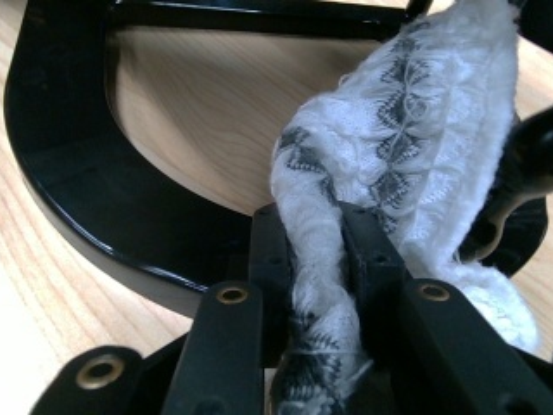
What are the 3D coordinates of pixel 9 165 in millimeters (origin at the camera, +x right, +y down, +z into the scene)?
(-105, -17, 146)

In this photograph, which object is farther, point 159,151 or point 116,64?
point 116,64

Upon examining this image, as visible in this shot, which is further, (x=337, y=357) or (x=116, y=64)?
(x=116, y=64)

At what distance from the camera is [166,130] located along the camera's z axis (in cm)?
17.7

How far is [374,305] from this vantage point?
3.00 inches

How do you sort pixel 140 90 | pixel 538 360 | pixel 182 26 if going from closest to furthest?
pixel 538 360, pixel 140 90, pixel 182 26

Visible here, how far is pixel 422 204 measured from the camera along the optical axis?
0.093 m

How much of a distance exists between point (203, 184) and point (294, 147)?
2.66 inches

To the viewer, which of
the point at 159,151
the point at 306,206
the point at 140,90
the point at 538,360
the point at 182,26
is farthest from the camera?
the point at 182,26

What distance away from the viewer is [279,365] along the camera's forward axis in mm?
77

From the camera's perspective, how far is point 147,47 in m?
0.217

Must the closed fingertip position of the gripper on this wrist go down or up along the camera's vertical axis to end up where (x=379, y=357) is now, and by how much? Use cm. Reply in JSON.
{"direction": "down", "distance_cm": 2.5}

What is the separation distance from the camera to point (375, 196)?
100 mm

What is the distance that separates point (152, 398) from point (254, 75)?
0.641ft

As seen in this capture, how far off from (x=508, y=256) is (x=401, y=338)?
0.100m

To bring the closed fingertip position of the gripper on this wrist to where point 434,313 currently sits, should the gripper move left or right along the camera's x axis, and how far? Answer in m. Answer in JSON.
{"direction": "right", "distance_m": 0.018}

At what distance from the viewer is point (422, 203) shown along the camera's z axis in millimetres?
93

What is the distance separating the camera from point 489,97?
9.2cm

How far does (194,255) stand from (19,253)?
68 mm

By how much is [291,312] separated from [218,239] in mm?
39

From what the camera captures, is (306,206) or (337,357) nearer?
(337,357)

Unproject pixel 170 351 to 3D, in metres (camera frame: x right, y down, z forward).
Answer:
(-0.019, 0.026, 0.067)

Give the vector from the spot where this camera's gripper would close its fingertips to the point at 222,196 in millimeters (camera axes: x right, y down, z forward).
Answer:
(-32, -11, 46)

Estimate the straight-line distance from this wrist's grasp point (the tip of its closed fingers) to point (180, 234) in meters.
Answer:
0.038

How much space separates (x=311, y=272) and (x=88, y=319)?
77 mm

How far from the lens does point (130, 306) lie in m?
0.121

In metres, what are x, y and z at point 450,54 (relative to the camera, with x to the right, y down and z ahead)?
(0.046, -0.041, 0.100)
